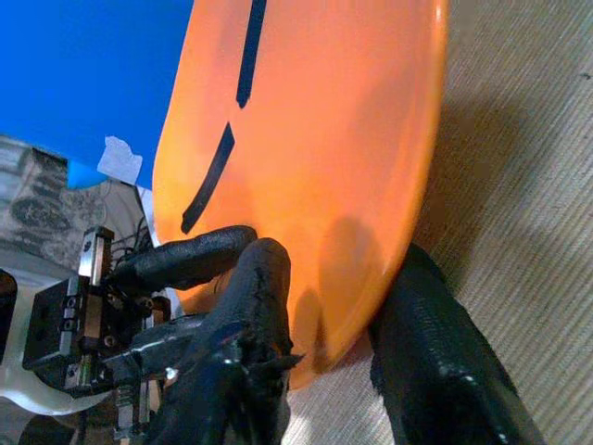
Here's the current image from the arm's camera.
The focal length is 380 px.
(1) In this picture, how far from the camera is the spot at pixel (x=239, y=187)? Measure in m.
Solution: 0.185 metres.
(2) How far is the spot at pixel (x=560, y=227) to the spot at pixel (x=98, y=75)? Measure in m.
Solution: 0.298 metres.
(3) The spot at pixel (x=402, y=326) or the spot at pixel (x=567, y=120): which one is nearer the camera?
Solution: The spot at pixel (x=402, y=326).
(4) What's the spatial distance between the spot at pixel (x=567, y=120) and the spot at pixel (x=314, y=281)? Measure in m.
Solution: 0.078 metres.
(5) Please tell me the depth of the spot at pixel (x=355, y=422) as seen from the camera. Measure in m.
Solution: 0.108 metres.
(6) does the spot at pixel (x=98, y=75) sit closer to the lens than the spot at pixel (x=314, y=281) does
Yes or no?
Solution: No.
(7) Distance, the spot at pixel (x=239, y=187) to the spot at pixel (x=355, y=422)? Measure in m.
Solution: 0.116 metres.
